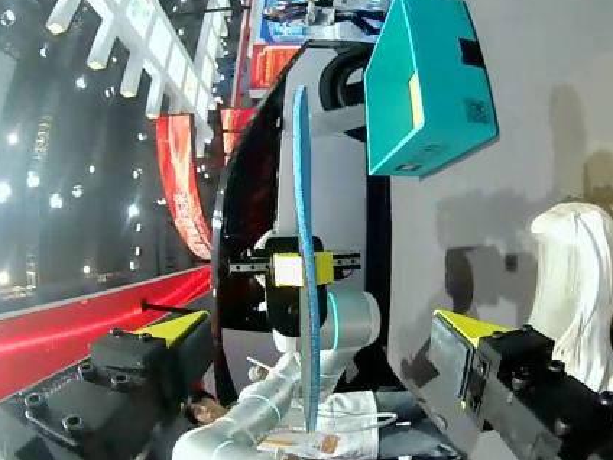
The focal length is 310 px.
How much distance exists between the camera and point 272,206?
2768 mm

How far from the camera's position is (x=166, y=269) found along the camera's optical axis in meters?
6.53

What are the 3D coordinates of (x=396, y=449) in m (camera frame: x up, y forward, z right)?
(-1.094, 1.183, 0.423)

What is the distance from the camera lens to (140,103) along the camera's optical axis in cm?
562.6

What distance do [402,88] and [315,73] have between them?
2.28 meters

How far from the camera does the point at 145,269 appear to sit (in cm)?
614.7

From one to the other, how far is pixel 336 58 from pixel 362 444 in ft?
10.21

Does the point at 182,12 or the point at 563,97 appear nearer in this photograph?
the point at 563,97

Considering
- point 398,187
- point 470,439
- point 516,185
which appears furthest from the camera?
point 398,187

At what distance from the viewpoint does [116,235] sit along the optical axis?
5.34 m

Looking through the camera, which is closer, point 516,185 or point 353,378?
point 516,185

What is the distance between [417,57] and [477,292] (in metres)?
0.42

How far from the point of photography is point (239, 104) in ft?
20.33

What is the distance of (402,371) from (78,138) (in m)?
5.95

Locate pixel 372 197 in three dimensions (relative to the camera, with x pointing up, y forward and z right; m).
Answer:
(0.298, 2.766, 0.603)

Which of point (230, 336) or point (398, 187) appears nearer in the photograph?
point (398, 187)

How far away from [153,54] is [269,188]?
546.7 cm

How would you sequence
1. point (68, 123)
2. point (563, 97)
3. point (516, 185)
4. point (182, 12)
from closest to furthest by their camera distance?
point (563, 97)
point (516, 185)
point (68, 123)
point (182, 12)

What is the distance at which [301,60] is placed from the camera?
9.016ft

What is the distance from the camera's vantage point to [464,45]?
0.41 metres

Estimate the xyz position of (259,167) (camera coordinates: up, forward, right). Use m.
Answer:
(0.570, 2.737, -0.432)

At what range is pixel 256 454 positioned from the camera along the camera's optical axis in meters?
0.42

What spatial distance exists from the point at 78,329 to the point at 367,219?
5193 millimetres
